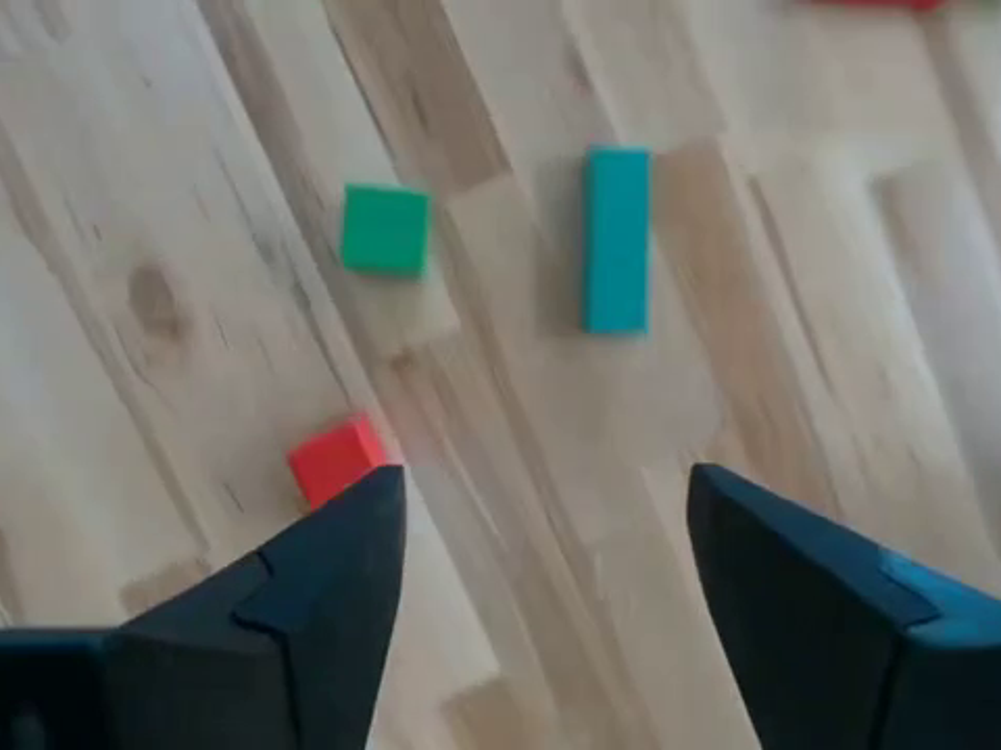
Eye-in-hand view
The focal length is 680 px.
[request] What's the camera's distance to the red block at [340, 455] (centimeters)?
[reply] ~25.2 centimeters
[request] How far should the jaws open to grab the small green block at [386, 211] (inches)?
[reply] ~1.2 inches
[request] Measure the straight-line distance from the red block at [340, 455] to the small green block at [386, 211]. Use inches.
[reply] ~3.6 inches
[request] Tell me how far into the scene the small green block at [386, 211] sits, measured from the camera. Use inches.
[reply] ~9.6 inches
